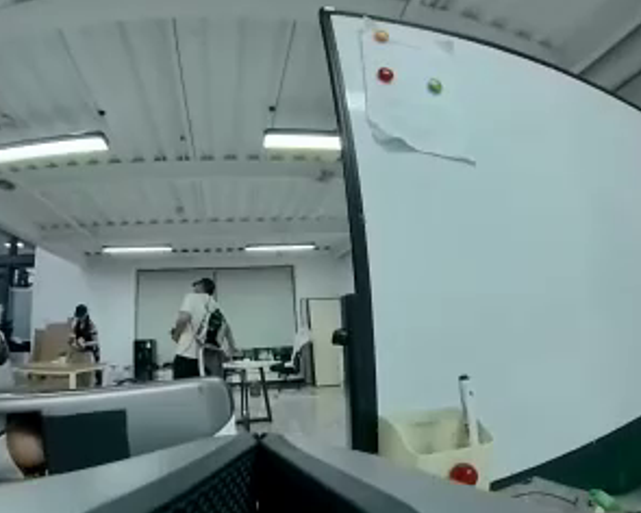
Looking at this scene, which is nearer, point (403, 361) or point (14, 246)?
point (403, 361)

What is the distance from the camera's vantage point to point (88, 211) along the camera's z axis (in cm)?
309.9

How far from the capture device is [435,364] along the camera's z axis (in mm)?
417

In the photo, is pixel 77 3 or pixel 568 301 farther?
pixel 77 3

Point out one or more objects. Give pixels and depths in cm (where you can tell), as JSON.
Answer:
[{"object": "bin", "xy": [422, 440], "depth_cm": 36.3}, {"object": "whiteboard", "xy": [507, 279], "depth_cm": 48.1}, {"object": "red ball", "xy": [461, 474]}]

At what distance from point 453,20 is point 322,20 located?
1.485 m

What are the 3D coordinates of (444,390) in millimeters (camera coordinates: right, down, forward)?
(168, 174, 410)

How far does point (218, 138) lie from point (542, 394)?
2.543m

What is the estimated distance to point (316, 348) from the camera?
13.203ft

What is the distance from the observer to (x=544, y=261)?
20.10 inches

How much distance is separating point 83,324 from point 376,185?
165.71 inches

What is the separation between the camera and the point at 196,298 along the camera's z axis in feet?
9.438

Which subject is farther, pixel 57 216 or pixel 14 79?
pixel 57 216

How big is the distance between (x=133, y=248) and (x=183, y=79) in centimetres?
236.1

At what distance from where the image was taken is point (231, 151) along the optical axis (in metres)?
2.617

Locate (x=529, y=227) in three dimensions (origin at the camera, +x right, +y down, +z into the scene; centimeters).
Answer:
(34.8, -5.3, 51.7)

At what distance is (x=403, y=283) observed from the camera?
0.434m

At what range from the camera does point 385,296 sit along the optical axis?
42.3 cm
